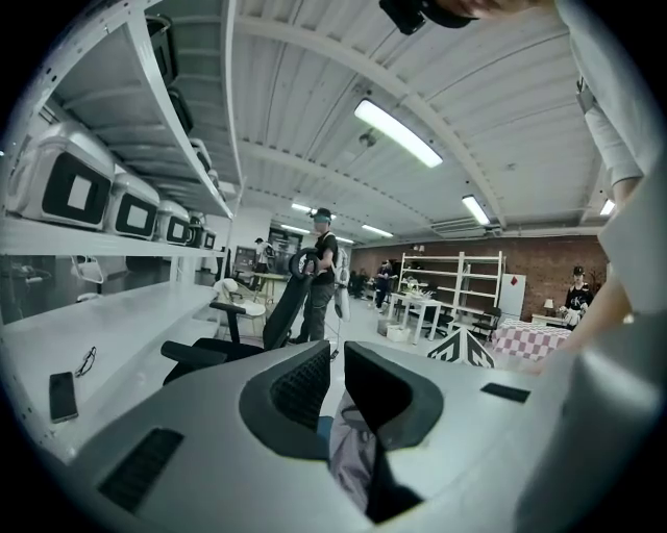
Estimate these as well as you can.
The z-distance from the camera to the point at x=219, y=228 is 433 cm.
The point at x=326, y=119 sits 160 cm from the camera.
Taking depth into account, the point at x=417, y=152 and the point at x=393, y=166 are 92 cm apart.
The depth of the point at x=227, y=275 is 322 cm.
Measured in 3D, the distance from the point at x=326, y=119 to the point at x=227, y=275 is 357 cm.
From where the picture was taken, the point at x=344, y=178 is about 288 cm away.
